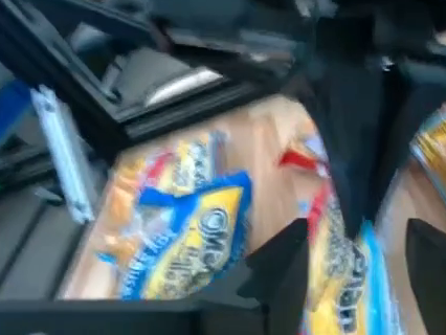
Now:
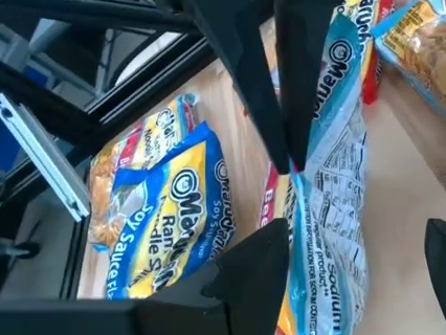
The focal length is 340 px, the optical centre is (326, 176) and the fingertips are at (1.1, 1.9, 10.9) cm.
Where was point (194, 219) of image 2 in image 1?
[216, 256]
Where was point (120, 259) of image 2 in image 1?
[137, 277]
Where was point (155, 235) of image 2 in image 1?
[176, 262]
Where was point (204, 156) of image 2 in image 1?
[239, 201]
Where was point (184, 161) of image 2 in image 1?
[218, 200]
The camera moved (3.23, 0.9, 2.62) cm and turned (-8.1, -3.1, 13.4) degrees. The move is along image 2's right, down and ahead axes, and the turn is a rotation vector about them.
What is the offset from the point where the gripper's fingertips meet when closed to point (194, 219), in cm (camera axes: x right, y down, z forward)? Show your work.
In image 1: (216, 256)
Lens distortion: small
With the camera's turn undone = (216, 256) rotated by (8.1, 3.1, -13.4) degrees = (254, 226)
Disparity in x = 254 - 194 = 60 px
Pixels from centre = 254 - 326 = -72 px
Depth = (focal length * move right - pixels from centre * move ahead) / disparity = (340 * 3.23 - (-72) * 2.62) / 60 = (1098.2 - (-188.64)) / 60 = 1286.84 / 60 = 21.4 cm
Right of the camera = (x - centre x) * depth / focal length = (194 - 326) * 21.4 / 340 = -8.3 cm
Down from the camera = (y - centre y) * depth / focal length = (219 - 176) * 21.4 / 340 = 2.7 cm
From the fingertips = (right, down, depth) - fingertips = (-8.3, 2.7, 21.4) - (1.1, 1.9, 10.9) = (-9.4, 0.8, 10.5) cm
Would the fingertips close on that exact spot? no
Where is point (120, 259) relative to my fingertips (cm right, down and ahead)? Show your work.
In image 1: (137, 277)
Lens distortion: small
With the camera's turn undone = (137, 277) rotated by (8.1, 3.1, -13.4) degrees = (188, 261)
Disparity in x = 188 - 120 = 68 px
Pixels from centre = 188 - 326 = -138 px
Depth = (focal length * move right - pixels from centre * move ahead) / disparity = (340 * 3.23 - (-138) * 2.62) / 68 = (1098.2 - (-361.56)) / 68 = 1459.76 / 68 = 21.5 cm
Right of the camera: about -13.2 cm
Down from the camera: about 5.3 cm
From the fingertips = (right, down, depth) - fingertips = (-13.2, 5.3, 21.5) - (1.1, 1.9, 10.9) = (-14.3, 3.4, 10.6) cm
Would the fingertips close on that exact spot? no
